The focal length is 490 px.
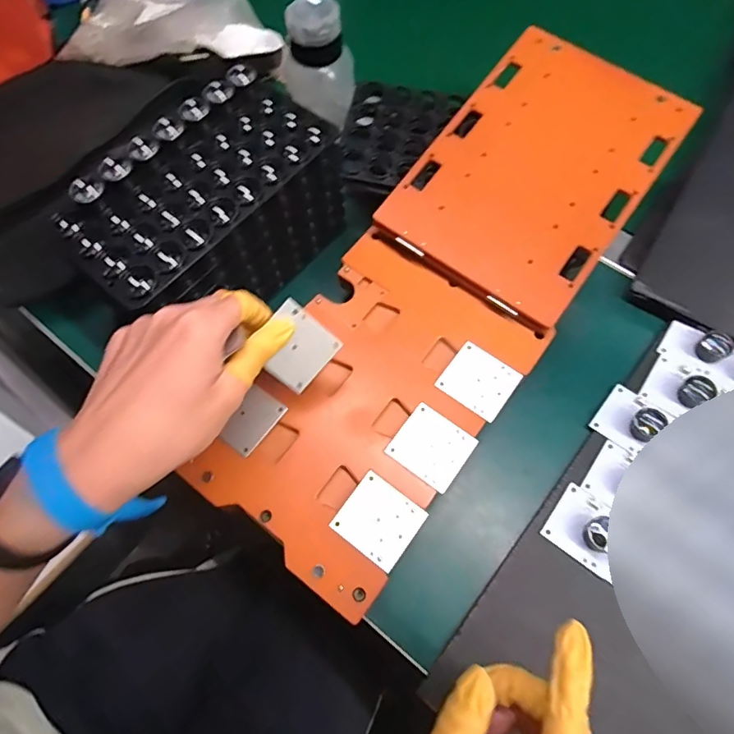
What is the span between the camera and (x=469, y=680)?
22.2cm

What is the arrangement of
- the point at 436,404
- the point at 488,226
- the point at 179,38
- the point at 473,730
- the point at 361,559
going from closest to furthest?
the point at 473,730
the point at 361,559
the point at 436,404
the point at 488,226
the point at 179,38

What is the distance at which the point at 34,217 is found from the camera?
42.8cm

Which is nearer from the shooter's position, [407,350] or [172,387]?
[172,387]

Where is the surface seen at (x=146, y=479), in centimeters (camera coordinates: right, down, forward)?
(-11.5, 5.9, 25.5)

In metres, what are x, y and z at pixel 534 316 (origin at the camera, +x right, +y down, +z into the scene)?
(0.122, -0.037, 0.356)

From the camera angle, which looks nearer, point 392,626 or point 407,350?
point 392,626

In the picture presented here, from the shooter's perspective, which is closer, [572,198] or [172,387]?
[172,387]

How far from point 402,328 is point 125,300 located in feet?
0.624

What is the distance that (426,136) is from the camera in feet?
1.324

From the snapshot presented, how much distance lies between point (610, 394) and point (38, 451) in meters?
0.378

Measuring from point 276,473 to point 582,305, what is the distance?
10.97 inches

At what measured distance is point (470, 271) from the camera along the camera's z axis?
0.370 m

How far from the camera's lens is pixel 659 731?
0.971 feet

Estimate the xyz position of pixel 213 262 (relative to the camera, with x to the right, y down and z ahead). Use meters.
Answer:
(-0.104, -0.070, 0.328)

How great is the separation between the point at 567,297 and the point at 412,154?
0.570 feet

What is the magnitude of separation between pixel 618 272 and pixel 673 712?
0.313m

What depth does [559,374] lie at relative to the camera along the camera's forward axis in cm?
38.5

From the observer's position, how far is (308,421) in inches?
13.51

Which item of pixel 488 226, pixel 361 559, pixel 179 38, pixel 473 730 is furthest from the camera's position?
pixel 179 38

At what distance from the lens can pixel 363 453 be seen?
0.331 meters

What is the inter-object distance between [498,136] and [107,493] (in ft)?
1.245

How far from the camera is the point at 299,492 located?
1.059 feet
